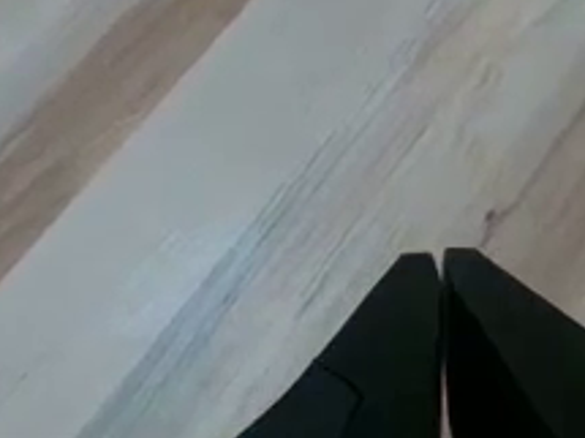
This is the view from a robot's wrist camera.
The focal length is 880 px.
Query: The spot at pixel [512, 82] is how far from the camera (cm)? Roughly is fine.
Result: 25 cm
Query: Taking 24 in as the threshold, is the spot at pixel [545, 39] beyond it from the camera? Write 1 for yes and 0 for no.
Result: 0
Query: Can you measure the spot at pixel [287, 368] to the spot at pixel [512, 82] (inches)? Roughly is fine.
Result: 4 in
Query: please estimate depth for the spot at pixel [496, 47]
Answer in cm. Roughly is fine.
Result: 26 cm
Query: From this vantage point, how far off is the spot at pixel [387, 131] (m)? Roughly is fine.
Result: 0.25 m
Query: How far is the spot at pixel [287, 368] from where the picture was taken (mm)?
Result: 240 mm
